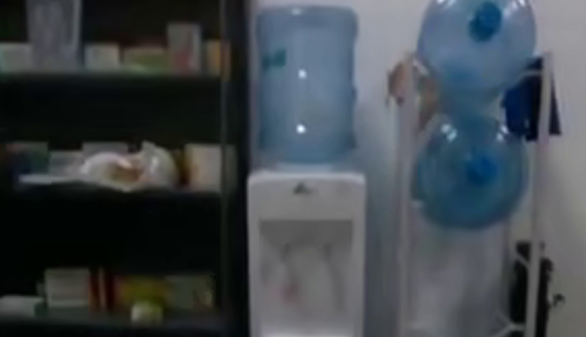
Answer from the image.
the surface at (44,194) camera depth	1.81 meters
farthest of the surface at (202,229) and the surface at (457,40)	The surface at (202,229)
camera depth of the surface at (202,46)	1.94 meters
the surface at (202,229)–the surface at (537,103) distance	1.01 meters
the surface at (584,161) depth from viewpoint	2.01 meters
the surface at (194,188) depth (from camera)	1.83 meters
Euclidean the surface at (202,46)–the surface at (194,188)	0.41 meters
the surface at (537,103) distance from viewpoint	1.66 meters
